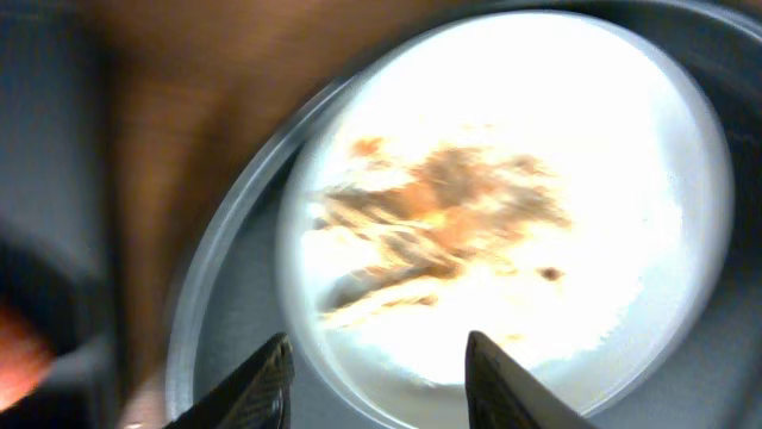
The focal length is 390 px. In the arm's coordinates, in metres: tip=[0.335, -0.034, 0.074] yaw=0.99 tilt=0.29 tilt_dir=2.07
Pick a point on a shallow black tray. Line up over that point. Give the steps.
Shallow black tray: at (703, 393)
Going straight down, the gripper lands at: (356, 259)
Error right in the image ≈ 0.203 m
Error up in the image ≈ -0.094 m
Image right, in the arm's axes = (cos(yaw), sin(yaw)) = (cos(0.99), sin(0.99)) = (0.549, 0.836)
Image up, in the arm's axes = (-sin(yaw), cos(yaw)) = (-0.836, 0.549)
Move = error right × image right + error up × image up = 0.203 × (0.549, 0.836) + (-0.094) × (-0.836, 0.549) = (0.190, 0.118) m
Goal = tip + move = (0.335, -0.034) + (0.190, 0.118) = (0.525, 0.084) m
Length of the move = √(0.190² + 0.118²) = 0.224 m
Already lined up (within 0.02 m)? 0.224 ≥ 0.02, so no
